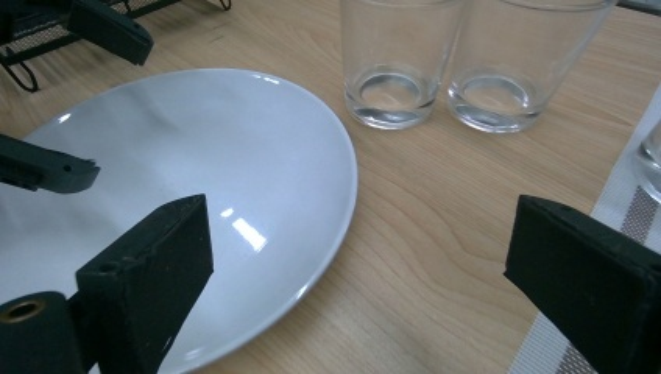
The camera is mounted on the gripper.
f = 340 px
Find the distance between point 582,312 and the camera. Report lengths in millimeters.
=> Roughly 72 mm
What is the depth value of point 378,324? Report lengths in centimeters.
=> Roughly 15.1 cm
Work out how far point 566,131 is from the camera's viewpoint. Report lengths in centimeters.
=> Roughly 22.6 cm
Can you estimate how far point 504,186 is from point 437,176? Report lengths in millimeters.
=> Roughly 39 mm
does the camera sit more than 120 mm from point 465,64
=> Yes
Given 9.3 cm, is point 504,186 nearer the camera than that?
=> No
